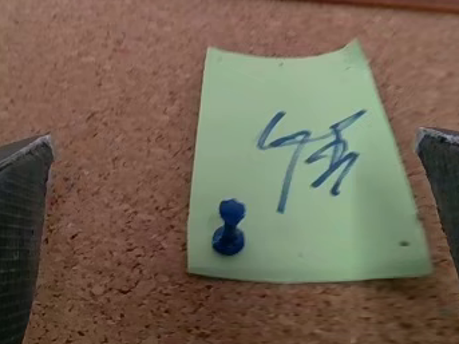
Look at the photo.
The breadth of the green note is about 5.4 centimeters.
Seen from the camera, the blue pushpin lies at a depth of 12.3 centimeters.
